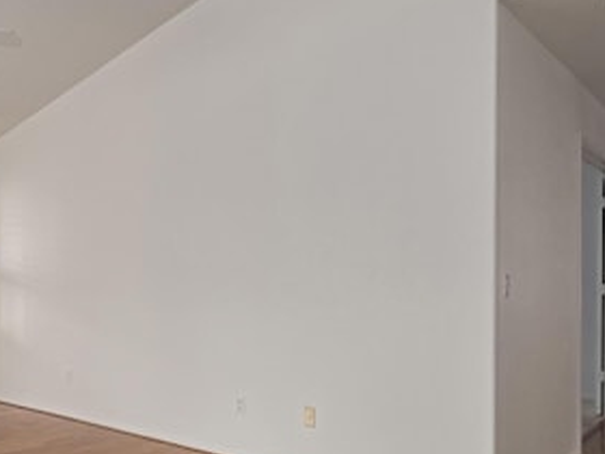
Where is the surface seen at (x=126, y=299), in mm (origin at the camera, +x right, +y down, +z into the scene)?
(-1455, 596, 5387)

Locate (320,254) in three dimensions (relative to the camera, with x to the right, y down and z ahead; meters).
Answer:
(0.09, 0.18, 4.32)

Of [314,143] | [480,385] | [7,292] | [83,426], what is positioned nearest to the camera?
[480,385]

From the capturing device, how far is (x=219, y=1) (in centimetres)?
498

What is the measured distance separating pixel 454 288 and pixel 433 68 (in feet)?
3.99

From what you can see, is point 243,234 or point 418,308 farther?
point 243,234

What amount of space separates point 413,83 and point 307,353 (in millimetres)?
1727

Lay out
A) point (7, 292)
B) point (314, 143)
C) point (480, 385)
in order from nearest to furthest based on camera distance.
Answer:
1. point (480, 385)
2. point (314, 143)
3. point (7, 292)

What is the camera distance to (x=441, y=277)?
153 inches

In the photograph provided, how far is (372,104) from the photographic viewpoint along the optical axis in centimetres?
420

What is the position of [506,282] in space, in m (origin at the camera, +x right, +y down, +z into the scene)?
(1.06, 0.31, 3.88)

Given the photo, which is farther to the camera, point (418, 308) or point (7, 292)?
point (7, 292)

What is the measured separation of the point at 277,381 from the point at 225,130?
1795 mm

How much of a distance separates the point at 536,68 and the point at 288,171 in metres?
1.55

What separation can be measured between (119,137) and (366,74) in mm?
2293

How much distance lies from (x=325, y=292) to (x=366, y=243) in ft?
1.35

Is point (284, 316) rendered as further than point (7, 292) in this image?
No

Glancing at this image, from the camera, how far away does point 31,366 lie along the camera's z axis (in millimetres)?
6122

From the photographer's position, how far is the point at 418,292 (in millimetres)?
3959

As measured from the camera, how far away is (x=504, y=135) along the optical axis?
3889 mm

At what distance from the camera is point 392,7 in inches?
164

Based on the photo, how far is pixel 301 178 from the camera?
4.45 metres

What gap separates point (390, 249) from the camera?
4062 mm
